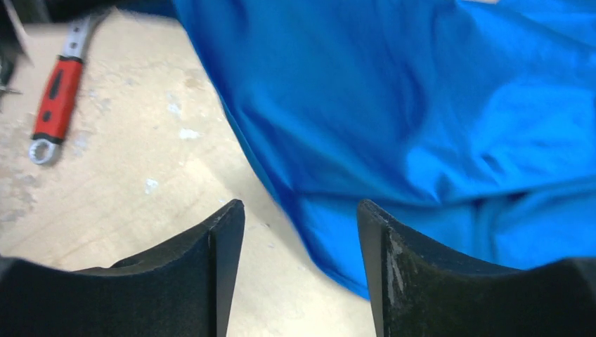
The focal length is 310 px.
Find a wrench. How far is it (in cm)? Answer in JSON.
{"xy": [56, 105], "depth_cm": 35.3}
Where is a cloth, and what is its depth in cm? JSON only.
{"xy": [408, 103], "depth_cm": 28.8}
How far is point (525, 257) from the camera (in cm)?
27.2
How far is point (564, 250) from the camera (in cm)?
26.8
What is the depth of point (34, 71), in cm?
38.4
